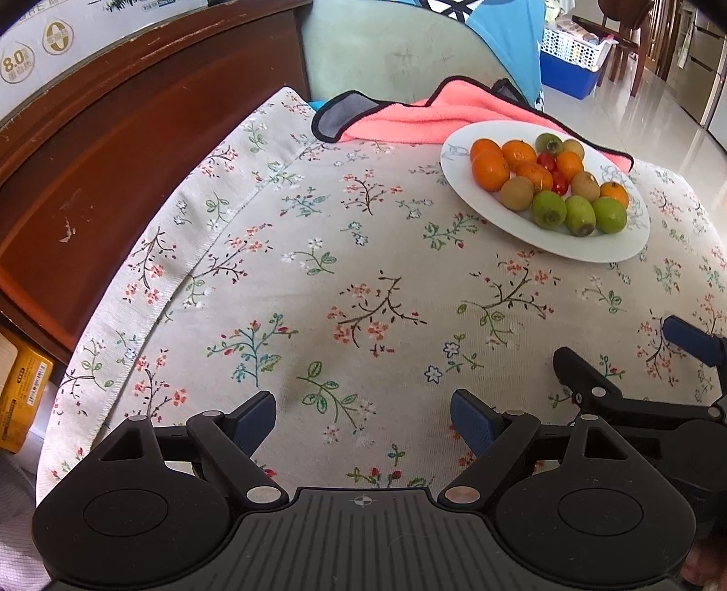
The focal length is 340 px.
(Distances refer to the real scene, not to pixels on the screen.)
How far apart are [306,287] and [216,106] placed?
0.22m

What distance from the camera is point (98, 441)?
162 mm

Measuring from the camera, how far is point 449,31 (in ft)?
0.95

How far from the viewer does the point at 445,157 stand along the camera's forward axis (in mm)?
266

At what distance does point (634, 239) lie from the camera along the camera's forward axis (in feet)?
0.68

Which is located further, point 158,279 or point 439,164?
point 439,164

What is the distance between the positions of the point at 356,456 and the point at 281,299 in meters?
0.11

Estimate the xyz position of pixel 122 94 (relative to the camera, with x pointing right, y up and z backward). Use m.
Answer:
(-0.178, 0.162, -0.162)

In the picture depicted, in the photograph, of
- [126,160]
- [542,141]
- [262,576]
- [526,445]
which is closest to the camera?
[262,576]

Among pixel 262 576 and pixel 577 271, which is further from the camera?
pixel 577 271

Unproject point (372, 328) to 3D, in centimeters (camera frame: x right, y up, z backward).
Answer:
(0.4, -0.8, -19.6)

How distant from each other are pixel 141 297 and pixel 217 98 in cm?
20.5

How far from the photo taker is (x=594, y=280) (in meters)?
0.20

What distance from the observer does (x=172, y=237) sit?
22.6cm

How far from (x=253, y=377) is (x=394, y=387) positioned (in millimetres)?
79

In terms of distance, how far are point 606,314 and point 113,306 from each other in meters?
0.34

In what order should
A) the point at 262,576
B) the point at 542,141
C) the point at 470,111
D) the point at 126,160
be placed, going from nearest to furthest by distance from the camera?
the point at 262,576 < the point at 126,160 < the point at 542,141 < the point at 470,111

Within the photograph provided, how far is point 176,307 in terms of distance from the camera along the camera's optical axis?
0.22 m

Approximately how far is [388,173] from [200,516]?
0.29 m

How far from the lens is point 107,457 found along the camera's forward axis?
0.209ft

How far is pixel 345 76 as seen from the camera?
38.8 centimetres

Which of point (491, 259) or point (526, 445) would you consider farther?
point (491, 259)

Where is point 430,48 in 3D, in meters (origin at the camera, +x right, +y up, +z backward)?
(0.082, 0.330, -0.319)
